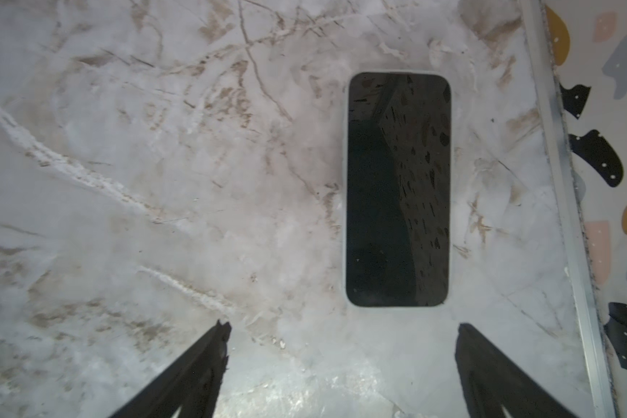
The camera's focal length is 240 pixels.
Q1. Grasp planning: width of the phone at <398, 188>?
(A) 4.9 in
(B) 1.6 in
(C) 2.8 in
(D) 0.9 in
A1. C

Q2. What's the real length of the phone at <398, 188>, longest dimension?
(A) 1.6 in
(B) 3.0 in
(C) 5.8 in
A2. C

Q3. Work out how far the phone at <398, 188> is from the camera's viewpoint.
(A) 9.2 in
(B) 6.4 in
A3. B

